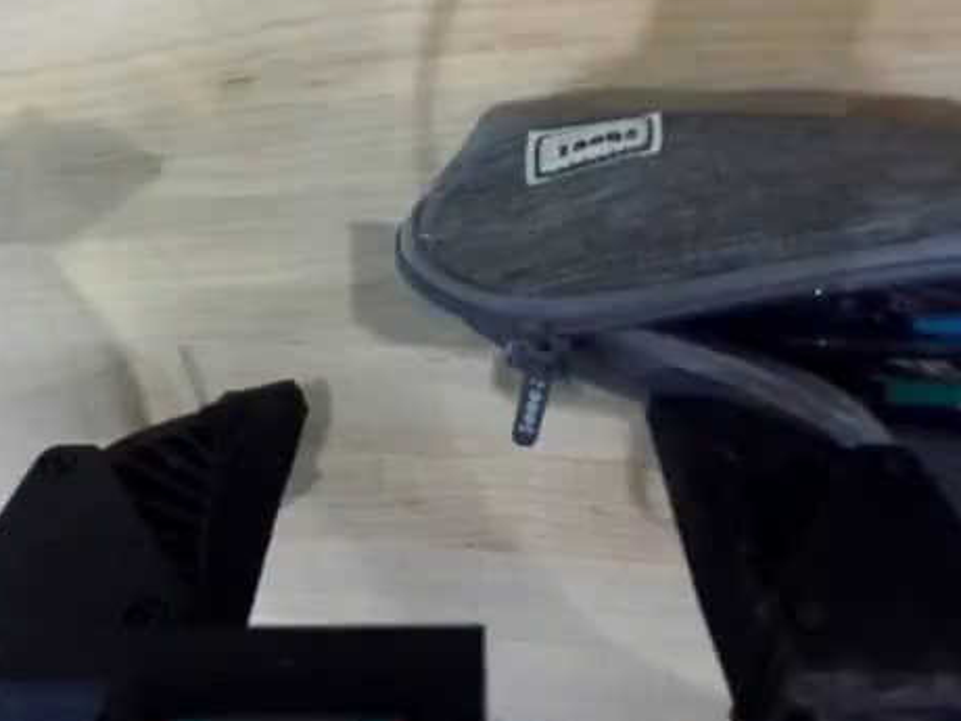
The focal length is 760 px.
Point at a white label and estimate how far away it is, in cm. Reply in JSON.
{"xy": [567, 149], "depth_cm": 20.8}
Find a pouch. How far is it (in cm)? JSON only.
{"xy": [608, 224], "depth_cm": 18.5}
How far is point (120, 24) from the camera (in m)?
0.272
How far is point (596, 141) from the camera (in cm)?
20.6
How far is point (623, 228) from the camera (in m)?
0.181
